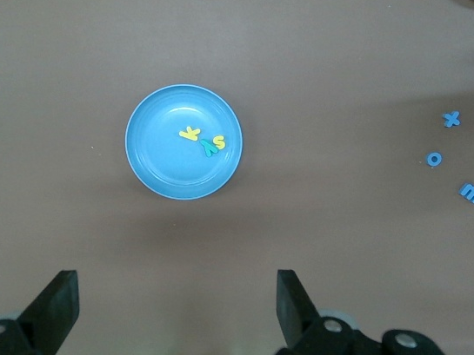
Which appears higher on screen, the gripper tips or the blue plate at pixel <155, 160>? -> the blue plate at pixel <155, 160>
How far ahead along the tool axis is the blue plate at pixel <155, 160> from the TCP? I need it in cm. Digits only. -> 42.7
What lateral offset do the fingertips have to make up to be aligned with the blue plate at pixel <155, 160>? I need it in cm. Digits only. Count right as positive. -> -6.9
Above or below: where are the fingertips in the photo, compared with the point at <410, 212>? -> below
